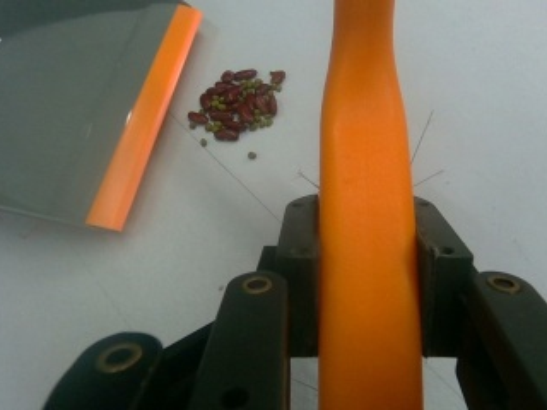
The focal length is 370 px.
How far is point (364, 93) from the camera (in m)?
0.10
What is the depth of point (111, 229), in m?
0.20
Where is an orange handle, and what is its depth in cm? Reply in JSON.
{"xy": [371, 376], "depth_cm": 7.5}
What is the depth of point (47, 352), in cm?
17.7
